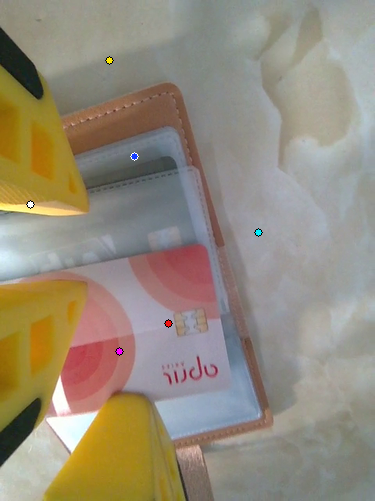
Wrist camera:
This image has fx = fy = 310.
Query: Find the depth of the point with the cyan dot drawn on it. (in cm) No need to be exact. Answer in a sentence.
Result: That's 12 centimetres.
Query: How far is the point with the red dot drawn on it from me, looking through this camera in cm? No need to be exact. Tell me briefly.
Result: Approximately 11 centimetres.
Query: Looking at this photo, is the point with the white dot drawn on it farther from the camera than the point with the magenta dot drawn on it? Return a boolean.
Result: false
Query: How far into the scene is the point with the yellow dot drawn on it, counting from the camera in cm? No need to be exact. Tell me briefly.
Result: 9 centimetres or so.
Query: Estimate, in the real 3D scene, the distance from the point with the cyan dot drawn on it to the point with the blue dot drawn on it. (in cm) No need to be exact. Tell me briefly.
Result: Estimated: 5 centimetres.
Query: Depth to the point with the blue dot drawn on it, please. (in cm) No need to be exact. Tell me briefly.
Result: Maybe 10 centimetres.
